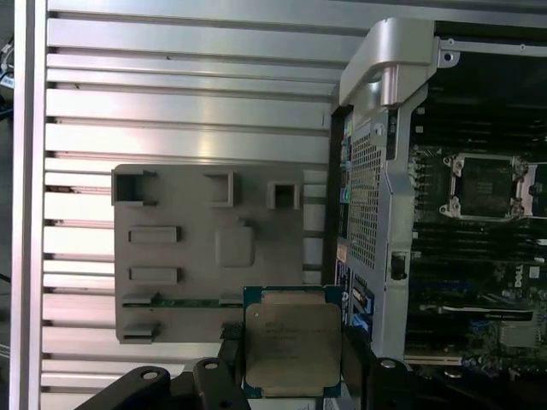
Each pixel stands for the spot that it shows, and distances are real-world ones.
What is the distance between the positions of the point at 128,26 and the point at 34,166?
19.4cm

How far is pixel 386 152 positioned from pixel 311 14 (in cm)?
23.5

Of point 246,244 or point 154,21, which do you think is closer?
point 246,244

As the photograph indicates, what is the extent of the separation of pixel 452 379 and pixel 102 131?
0.41 metres

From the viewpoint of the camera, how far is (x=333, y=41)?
0.39 metres

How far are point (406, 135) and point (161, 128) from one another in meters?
0.27

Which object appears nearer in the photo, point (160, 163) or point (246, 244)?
point (246, 244)

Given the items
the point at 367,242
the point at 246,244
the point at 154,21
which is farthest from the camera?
the point at 154,21

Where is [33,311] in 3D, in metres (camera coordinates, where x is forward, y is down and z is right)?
(0.390, 0.119, -0.280)

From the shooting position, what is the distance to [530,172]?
38.4cm

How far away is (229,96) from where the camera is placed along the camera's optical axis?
0.39 meters

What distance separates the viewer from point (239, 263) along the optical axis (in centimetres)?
25.3

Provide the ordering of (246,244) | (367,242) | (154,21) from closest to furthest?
(246,244) < (367,242) < (154,21)

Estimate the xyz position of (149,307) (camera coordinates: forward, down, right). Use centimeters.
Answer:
(36.8, 10.7, -13.5)

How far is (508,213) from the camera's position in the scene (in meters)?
0.39

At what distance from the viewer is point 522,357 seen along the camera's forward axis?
0.40 meters

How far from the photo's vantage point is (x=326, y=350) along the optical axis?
14.5 centimetres

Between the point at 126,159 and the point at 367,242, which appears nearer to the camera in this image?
the point at 367,242

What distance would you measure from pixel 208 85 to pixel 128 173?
0.14m

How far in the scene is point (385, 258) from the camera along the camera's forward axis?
23.3 cm

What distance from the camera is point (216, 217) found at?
38.7cm

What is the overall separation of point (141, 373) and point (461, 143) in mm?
401

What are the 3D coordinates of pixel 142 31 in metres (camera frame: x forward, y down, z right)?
(0.382, -0.203, -0.150)
